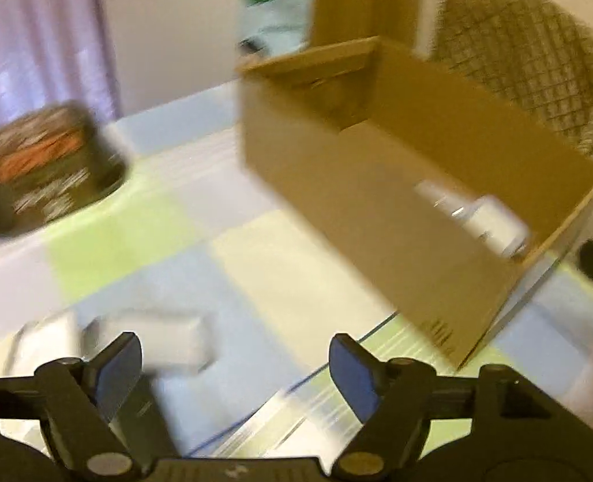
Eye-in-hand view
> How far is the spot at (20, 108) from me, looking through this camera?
About 114.8 cm from the camera.
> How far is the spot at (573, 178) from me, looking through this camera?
About 36.6 cm from the camera.
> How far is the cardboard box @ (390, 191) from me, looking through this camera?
About 30.7 cm from the camera.
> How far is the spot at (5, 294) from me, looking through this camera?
About 34.1 cm from the camera.
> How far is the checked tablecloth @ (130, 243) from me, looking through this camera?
About 40.4 cm from the camera.
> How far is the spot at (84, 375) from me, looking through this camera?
About 9.4 cm from the camera.
